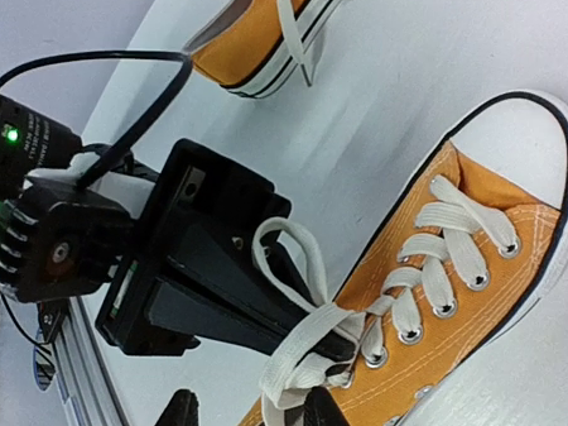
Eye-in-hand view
Find which of pixel [280, 110] and pixel [381, 345] lies farther from the camera.
=> pixel [280, 110]
Which is the more distant of pixel [15, 379] and pixel [145, 341]?
=> pixel [15, 379]
dist pixel [280, 110] to pixel [381, 345], in inches?
=> 8.4 inches
Could you tell me how far apart pixel [403, 286] and pixel [316, 77] really are, in inches?
=> 7.5 inches
How far does pixel [506, 108] lie from the point of view of this shot, in inches?
=> 6.6 inches
